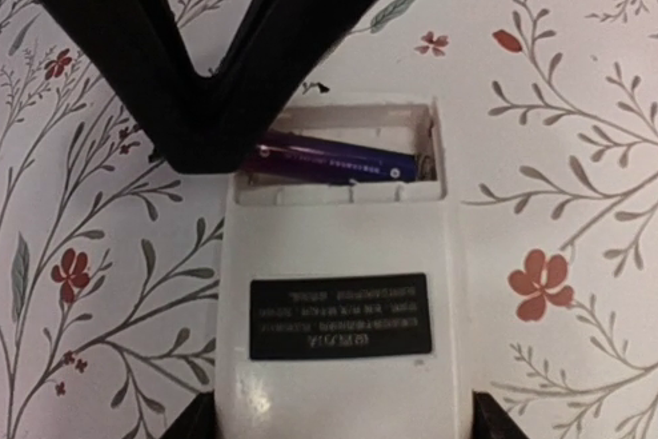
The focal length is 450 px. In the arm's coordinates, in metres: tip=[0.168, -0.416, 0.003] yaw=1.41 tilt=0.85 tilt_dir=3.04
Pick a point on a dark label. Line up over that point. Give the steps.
Dark label: at (349, 318)
Where the gripper would land: (343, 416)
Offset right in the image ≈ 0.002 m
Offset up in the image ≈ 0.022 m
Image right, in the arm's axes = (cos(yaw), sin(yaw)) = (cos(1.41), sin(1.41)) = (0.160, 0.987)
Image up, in the arm's axes = (-sin(yaw), cos(yaw)) = (-0.987, 0.160)
Move = offset right * image right + offset up * image up = 0.002 * (0.160, 0.987) + 0.022 * (-0.987, 0.160) = (-0.021, 0.005) m
Goal = tip + move = (0.168, -0.416) + (-0.021, 0.005) = (0.147, -0.411) m
Length of the move = sqrt((-0.021)^2 + 0.005^2) = 0.022 m
Lined up to begin with (within 0.02 m)? 0.022 >= 0.02, so no
